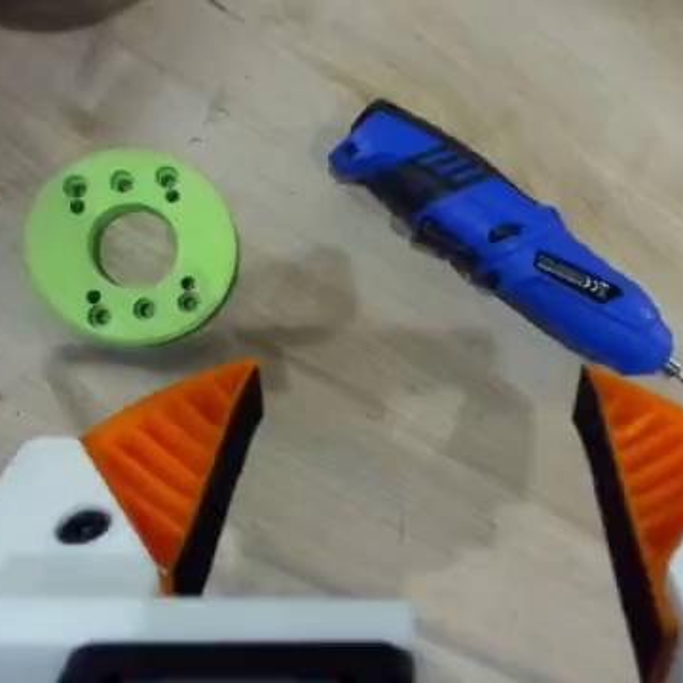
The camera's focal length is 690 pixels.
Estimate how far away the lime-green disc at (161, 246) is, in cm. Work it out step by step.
True size: about 8.9 cm
Edge pixels: (25, 246), (238, 246)
Size in pixels = 238 - 25 = 213 px
Depth = focal length * true size / size in pixels = 690 * 8.9 / 213 = 28.8 cm
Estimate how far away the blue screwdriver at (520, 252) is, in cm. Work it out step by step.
True size: about 4.9 cm
Edge pixels: (493, 291), (552, 210)
Size in pixels = sqrt((552 - 493)^2 + (291 - 210)^2) = 100 px
Depth = focal length * true size / size in pixels = 690 * 4.9 / 100 = 33.8 cm
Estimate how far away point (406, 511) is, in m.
0.36
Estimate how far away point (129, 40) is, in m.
0.32
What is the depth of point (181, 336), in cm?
32.2
